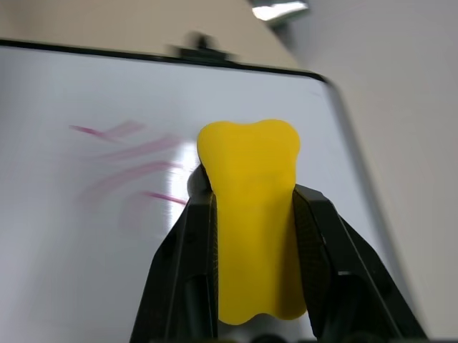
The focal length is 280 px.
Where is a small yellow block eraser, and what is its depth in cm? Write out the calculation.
Position in the image: (248, 158)
Edges: (247, 124), (254, 315)
Apparent size = sqrt((254 - 247)**2 + (315 - 124)**2) = 191 px
Actual size ~ 6.4 cm
Depth = focal length * actual size / apparent size = 280 * 6.4 / 191 = 9.4 cm
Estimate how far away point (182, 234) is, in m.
0.07
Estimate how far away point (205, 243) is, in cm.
6.8
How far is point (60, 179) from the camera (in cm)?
10.2
